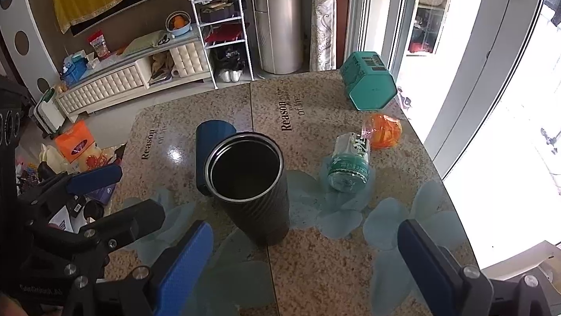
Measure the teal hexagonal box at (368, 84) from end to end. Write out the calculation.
True span: about 12.9 cm
Edge pixels: (349, 55), (384, 108)
Span in the image = sqrt((384 - 349)^2 + (108 - 55)^2) = 64 px
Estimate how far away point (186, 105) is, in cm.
50.6
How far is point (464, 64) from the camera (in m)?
0.562
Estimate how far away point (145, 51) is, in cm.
140.8
